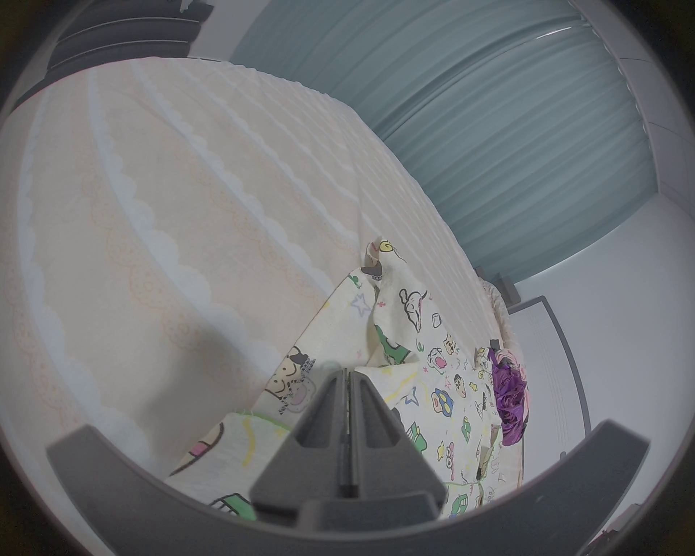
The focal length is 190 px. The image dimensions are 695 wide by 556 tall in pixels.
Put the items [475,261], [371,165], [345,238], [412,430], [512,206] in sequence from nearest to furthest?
[412,430] < [345,238] < [371,165] < [512,206] < [475,261]

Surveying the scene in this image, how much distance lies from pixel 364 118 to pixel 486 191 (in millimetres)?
1015

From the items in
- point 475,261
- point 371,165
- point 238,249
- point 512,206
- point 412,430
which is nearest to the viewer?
point 238,249

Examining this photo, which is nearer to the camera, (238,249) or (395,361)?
(238,249)

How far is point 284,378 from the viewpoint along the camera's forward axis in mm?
101

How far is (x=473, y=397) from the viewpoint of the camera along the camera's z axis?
0.27 metres

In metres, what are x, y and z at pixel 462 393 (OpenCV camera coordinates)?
(0.186, 0.186, 0.244)

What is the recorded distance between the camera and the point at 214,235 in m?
0.11

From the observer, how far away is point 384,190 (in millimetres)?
428

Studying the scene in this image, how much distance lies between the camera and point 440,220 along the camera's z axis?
918 millimetres

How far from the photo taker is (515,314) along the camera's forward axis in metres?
1.27

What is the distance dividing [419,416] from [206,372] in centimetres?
18.8

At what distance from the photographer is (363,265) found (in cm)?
21.1

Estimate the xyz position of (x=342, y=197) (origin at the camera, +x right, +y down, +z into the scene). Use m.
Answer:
(-0.006, -0.113, 0.252)

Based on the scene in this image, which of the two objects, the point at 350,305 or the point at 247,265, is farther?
the point at 350,305

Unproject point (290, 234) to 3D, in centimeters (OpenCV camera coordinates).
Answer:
(-4.9, -3.8, 15.7)

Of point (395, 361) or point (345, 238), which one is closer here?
point (395, 361)

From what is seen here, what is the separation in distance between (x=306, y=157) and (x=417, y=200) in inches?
22.40

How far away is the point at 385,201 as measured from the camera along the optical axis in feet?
1.26

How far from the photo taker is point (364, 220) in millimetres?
267

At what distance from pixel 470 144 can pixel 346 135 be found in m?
1.09

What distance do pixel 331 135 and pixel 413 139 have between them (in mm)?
1046

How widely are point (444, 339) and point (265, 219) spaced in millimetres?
305
